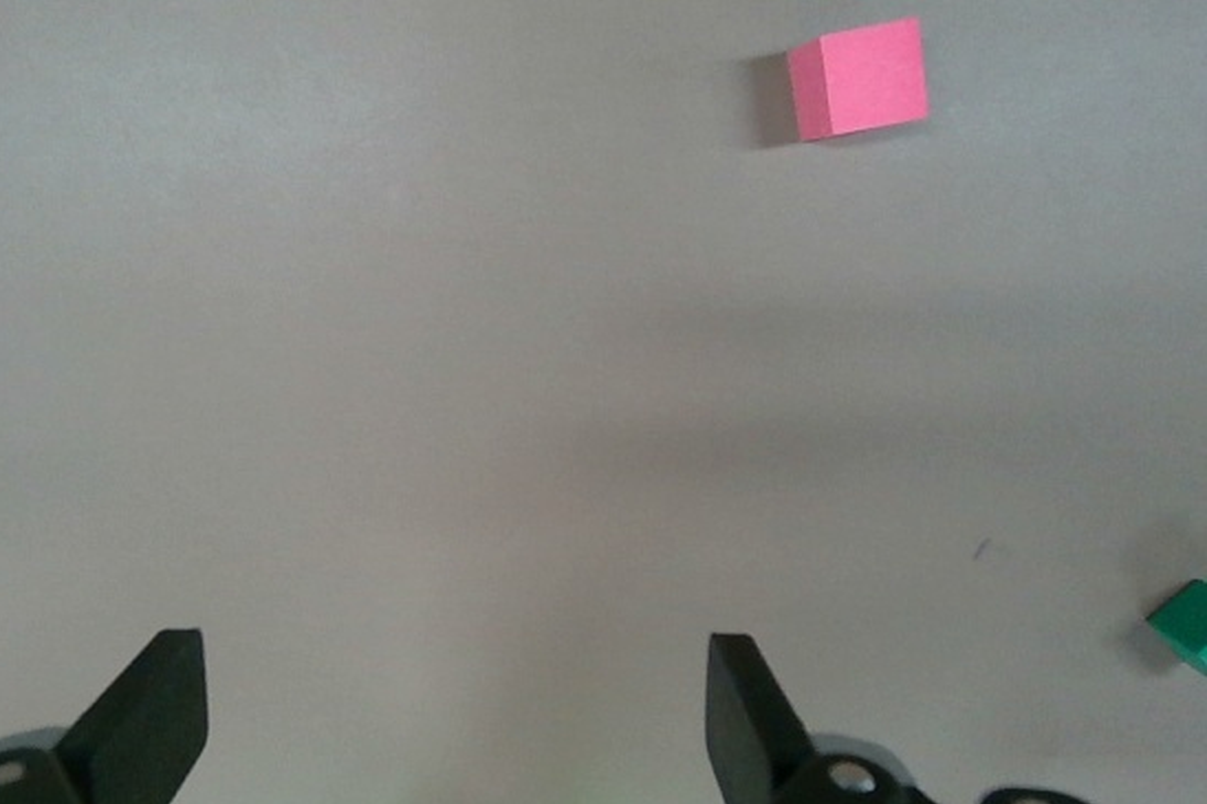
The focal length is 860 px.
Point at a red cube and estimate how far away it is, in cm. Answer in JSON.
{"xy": [857, 80], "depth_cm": 51.0}
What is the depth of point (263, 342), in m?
0.60
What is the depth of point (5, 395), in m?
0.60
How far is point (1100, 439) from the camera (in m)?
0.61
